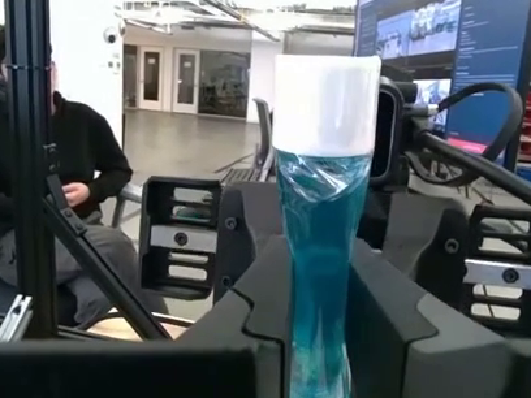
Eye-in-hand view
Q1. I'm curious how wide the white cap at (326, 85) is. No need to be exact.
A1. 2 centimetres

